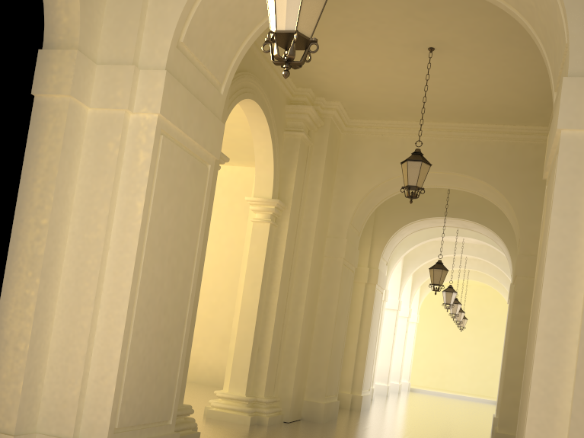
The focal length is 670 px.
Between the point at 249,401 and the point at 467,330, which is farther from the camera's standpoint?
the point at 467,330

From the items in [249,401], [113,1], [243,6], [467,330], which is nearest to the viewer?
[113,1]

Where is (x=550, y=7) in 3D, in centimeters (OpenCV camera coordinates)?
(227, -183, 614)

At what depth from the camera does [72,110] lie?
6.41 metres

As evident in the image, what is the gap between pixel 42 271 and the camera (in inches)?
239

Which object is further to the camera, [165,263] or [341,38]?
[341,38]

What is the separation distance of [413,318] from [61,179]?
98.5 ft

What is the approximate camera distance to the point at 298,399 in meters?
13.6

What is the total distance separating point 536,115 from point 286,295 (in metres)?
5.95

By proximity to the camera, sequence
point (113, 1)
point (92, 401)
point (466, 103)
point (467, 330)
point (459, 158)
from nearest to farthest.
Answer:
1. point (92, 401)
2. point (113, 1)
3. point (466, 103)
4. point (459, 158)
5. point (467, 330)

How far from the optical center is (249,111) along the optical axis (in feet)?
39.9

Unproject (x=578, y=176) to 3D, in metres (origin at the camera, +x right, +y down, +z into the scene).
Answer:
(2.25, -0.33, 5.32)

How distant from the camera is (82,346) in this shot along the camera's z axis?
6.12 metres

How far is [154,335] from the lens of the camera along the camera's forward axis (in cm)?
671

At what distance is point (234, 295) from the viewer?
19.8m

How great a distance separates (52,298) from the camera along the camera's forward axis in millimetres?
6226

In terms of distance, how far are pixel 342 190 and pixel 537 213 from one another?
4083 millimetres

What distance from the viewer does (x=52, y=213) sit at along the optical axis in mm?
6180

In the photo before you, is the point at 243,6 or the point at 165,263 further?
the point at 243,6

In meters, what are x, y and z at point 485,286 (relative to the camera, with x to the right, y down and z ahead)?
(11.31, 3.93, 38.85)

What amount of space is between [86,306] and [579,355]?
14.1 feet

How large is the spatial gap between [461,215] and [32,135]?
13982 mm

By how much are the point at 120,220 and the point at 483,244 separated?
74.1 feet
